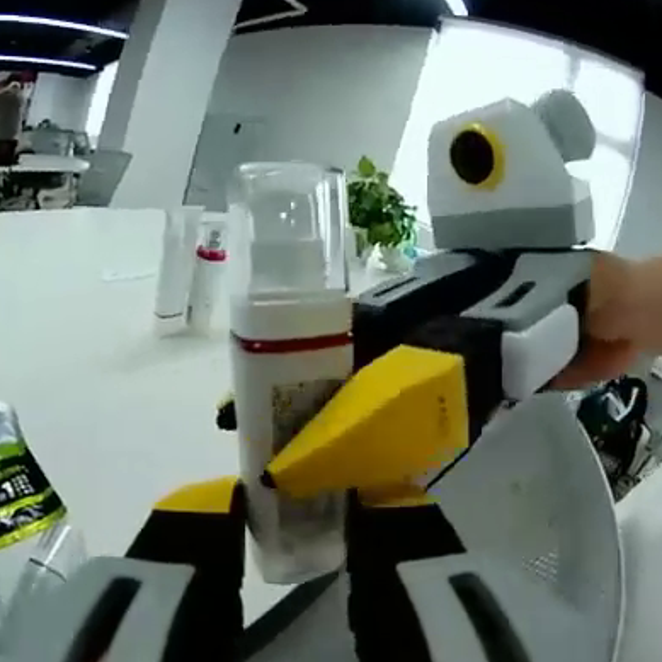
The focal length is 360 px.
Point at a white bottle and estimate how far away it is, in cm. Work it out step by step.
Position in the image: (288, 210)
Endpoints: (233, 372), (349, 372)
Apparent size = 349 - 233 = 116 px
Actual size ~ 2.8 cm
Depth = focal length * actual size / apparent size = 360 * 2.8 / 116 = 8.7 cm
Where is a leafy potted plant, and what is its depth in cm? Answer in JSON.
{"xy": [383, 222], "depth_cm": 118.7}
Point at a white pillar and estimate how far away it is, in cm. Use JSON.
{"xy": [182, 22], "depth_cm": 217.5}
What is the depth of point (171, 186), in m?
2.958
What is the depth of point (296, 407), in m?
0.083
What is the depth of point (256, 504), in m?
0.089
